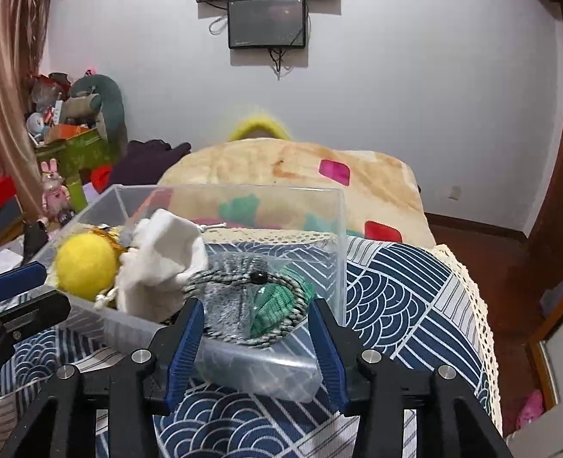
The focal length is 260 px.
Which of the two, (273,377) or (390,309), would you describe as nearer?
(273,377)

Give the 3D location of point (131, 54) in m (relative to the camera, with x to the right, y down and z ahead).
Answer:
(-0.886, -1.104, 1.181)

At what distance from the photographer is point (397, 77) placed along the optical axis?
116.6 cm

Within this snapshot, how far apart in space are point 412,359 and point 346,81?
1.404 metres

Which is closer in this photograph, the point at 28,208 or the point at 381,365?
the point at 381,365

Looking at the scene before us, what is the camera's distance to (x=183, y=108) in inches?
54.77

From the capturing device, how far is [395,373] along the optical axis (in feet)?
0.218

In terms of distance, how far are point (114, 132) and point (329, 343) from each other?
175.2 cm

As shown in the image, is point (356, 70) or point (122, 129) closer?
point (356, 70)

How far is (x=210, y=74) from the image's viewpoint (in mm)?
1273

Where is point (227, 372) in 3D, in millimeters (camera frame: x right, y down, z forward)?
(-30, 83, 136)

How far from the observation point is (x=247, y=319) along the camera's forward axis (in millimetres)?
151

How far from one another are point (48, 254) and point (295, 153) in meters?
0.647

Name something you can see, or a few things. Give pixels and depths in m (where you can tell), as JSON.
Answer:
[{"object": "white drawstring pouch", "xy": [163, 265], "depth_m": 0.140}, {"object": "yellow felt ball", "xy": [85, 265], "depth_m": 0.137}, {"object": "clear plastic bin", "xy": [341, 231]}]

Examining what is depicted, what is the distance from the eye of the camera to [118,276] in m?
0.144

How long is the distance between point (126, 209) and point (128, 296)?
0.191 metres

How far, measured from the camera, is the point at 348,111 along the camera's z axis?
1.321 metres

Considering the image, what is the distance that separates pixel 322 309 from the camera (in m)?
0.106
